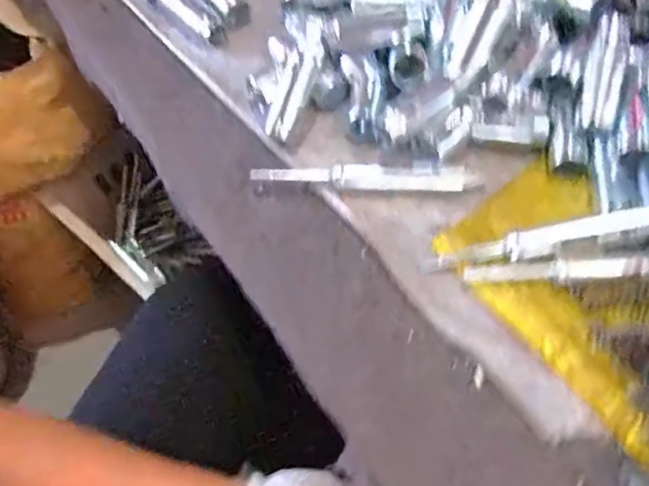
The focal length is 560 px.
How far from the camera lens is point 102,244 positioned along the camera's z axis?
824 millimetres

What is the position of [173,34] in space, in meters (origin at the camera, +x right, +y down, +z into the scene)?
(-0.120, -0.168, 0.481)

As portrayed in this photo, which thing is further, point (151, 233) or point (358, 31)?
point (151, 233)

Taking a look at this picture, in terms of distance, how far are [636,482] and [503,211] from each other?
0.18 metres

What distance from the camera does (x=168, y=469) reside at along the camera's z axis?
0.40m

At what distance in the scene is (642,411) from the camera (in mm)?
290

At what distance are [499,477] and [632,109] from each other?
24.7cm

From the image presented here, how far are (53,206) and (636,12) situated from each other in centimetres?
69.2

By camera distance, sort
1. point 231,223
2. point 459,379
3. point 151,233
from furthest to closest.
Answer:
point 151,233 → point 231,223 → point 459,379

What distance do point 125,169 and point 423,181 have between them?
0.60m

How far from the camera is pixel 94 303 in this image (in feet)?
3.40

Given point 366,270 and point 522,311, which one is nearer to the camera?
point 522,311

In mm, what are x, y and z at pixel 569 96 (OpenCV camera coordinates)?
(167, -100, 378)

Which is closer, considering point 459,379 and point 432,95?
point 459,379

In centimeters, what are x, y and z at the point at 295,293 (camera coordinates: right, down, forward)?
(-1.8, 3.3, 36.4)

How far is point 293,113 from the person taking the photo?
1.331ft

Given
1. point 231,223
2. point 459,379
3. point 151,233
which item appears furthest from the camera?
point 151,233

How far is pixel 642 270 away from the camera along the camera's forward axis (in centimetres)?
32.8

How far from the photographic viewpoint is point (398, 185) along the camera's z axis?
14.94 inches

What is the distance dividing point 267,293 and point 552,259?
0.18 meters

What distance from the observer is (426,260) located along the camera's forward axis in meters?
0.35

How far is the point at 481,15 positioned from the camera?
374 millimetres

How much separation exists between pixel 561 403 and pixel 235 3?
397 millimetres
